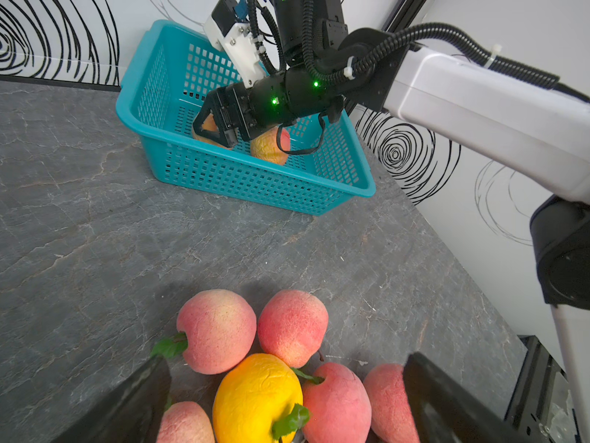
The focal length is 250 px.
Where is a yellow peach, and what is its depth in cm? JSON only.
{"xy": [256, 395], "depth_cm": 20.3}
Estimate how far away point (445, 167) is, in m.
0.634
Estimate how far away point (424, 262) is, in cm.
53.0
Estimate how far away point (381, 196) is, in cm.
59.9
